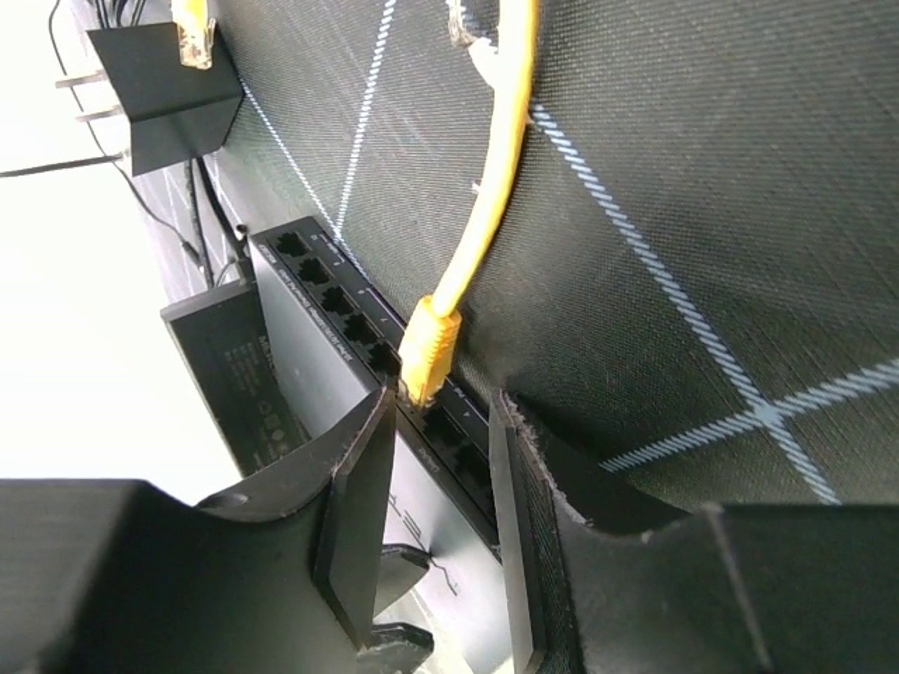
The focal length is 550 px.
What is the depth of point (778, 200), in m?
0.072
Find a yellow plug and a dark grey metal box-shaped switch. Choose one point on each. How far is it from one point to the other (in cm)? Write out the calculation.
Yellow plug: at (429, 340), depth: about 14.3 cm
Dark grey metal box-shaped switch: at (179, 108), depth: about 19.7 cm
Gap in the image plane: about 12.5 cm
Depth gap = 19.7 - 14.3 = 5.4 cm
Total distance = sqrt(gap in the image plane^2 + depth gap^2) = sqrt(12.5^2 + 5.4^2) = 13.6 cm
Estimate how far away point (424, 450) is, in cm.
15.2
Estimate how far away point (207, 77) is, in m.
0.201
